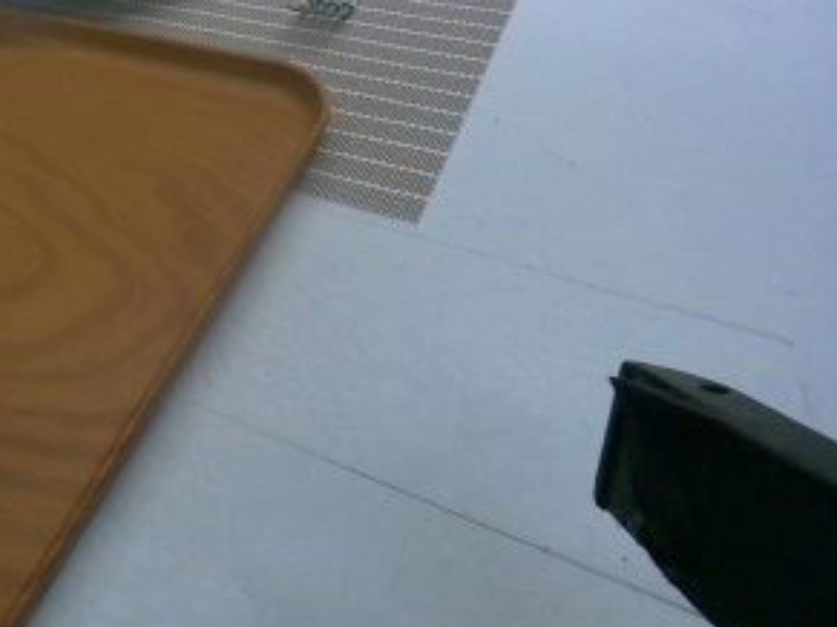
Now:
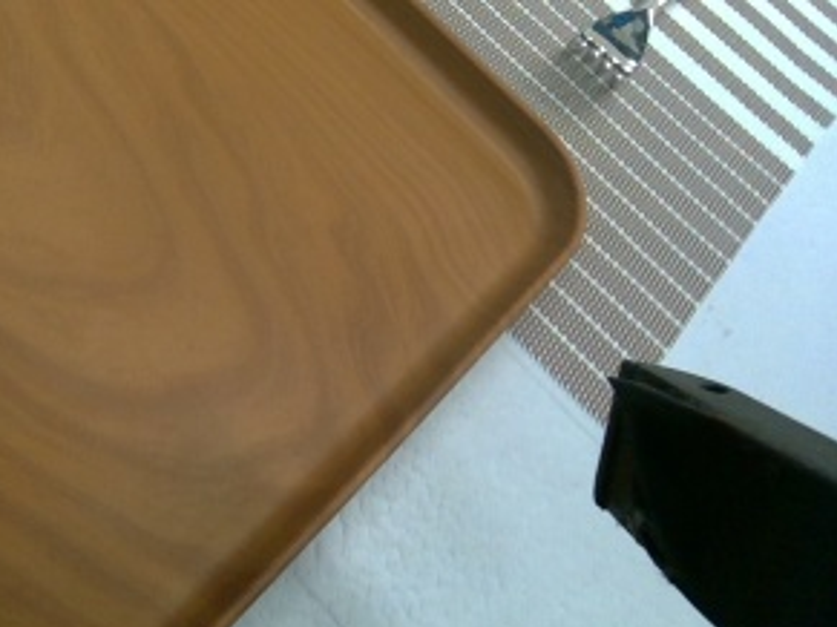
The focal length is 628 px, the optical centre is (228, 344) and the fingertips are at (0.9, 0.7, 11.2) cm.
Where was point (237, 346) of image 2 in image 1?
[108, 285]
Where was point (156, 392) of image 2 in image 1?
[61, 332]
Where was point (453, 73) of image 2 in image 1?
[209, 66]
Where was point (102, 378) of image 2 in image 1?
[23, 339]
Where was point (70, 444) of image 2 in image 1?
[13, 384]
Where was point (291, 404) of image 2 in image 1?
[156, 301]
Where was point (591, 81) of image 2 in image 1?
[327, 23]
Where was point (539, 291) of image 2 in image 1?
[310, 158]
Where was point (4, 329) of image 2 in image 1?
out of view
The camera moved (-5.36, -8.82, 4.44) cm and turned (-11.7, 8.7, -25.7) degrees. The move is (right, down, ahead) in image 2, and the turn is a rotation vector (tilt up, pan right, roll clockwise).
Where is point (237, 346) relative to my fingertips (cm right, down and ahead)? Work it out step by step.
Match in image 1: (108, 285)
Lens distortion: small
With the camera's turn undone = (108, 285) rotated by (11.7, -8.7, 25.7) degrees = (71, 77)
Disparity in y = 77 - 346 = -269 px
Pixels from centre = 77 - 344 = -267 px
Depth = (focal length * move down - pixels from centre * move ahead) / disparity = (628 * (-8.82) - (-267) * 4.44) / (-269) = (-5538.96 - (-1185.48)) / (-269) = -4353.48 / (-269) = 16.2 cm
Right of the camera = (x - centre x) * depth / focal length = (237 - 228) * 16.2 / 628 = 0.2 cm
Down from the camera = (y - centre y) * depth / focal length = (346 - 344) * 16.2 / 628 = 0.1 cm
Offset = (right, down, depth) - fingertips = (0.2, 0.1, 16.2) - (0.9, 0.7, 11.2) = (-0.7, -0.6, 5.0) cm
Would closing now pinch that exact spot? no
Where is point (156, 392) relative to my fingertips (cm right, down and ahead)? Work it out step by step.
Match in image 1: (61, 332)
Lens distortion: small
With the camera's turn undone = (61, 332) rotated by (11.7, -8.7, 25.7) degrees = (2, 100)
Disparity in y = 100 - 392 = -292 px
Pixels from centre = 100 - 344 = -244 px
Depth = (focal length * move down - pixels from centre * move ahead) / disparity = (628 * (-8.82) - (-244) * 4.44) / (-292) = (-5538.96 - (-1083.36)) / (-292) = -4455.6 / (-292) = 15.3 cm
Right of the camera = (x - centre x) * depth / focal length = (156 - 228) * 15.3 / 628 = -1.8 cm
Down from the camera = (y - centre y) * depth / focal length = (392 - 344) * 15.3 / 628 = 1.2 cm
Offset = (right, down, depth) - fingertips = (-1.8, 1.2, 15.3) - (0.9, 0.7, 11.2) = (-2.7, 0.5, 4.1) cm
Would closing now pinch that exact spot? no
